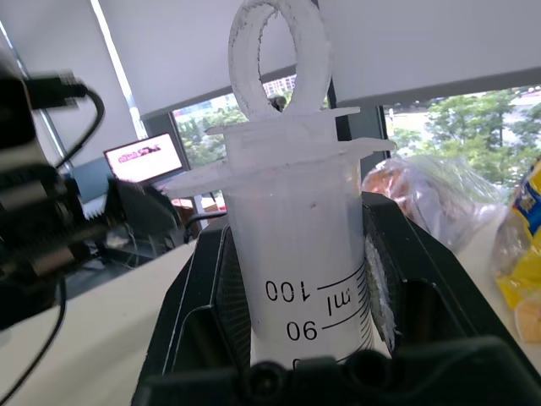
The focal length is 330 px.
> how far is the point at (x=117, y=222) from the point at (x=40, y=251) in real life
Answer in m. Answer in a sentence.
They're about 0.040 m apart.
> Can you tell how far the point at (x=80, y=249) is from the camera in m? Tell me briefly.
0.189 m or so.
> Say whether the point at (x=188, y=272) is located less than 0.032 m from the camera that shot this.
Nope
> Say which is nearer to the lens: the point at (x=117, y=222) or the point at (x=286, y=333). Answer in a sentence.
The point at (x=286, y=333) is closer to the camera.
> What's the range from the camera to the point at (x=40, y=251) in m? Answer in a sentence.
It's roughly 0.172 m from the lens.
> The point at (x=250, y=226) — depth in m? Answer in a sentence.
The point at (x=250, y=226) sits about 0.077 m away.
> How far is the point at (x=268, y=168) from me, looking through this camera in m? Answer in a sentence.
I'd say 0.072 m.
